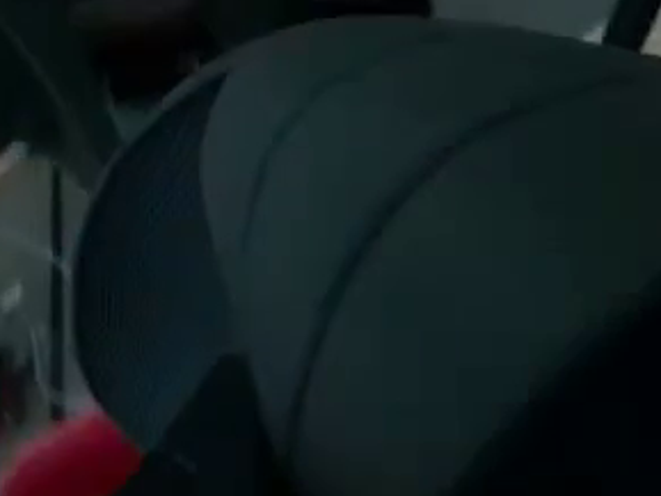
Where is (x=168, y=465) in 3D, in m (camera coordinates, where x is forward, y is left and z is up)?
(0.069, 0.016, -0.021)

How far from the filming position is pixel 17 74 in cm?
19.3

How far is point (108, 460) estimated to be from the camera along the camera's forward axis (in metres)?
0.552

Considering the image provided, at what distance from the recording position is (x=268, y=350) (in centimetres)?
8.7

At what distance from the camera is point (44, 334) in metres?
2.634

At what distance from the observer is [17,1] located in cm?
18.4

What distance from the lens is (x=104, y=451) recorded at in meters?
0.547

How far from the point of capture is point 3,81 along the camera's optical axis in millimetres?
194

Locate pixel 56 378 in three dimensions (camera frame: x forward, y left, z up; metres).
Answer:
(2.457, 0.955, -0.455)

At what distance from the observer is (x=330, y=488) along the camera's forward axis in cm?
7.3

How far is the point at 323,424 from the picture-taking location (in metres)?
0.076

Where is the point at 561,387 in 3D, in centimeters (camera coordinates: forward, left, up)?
(6.0, -1.7, -1.1)
